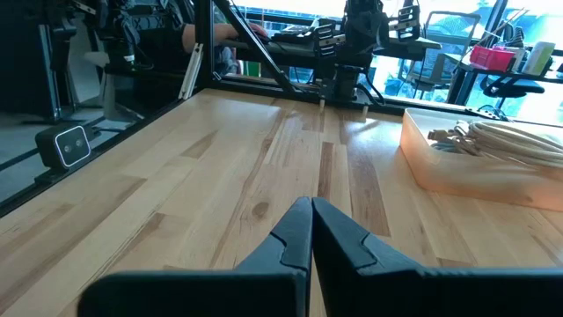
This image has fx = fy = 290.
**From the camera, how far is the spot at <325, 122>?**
62.0 centimetres

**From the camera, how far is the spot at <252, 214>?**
33.9 centimetres

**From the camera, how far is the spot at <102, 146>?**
43.1 centimetres

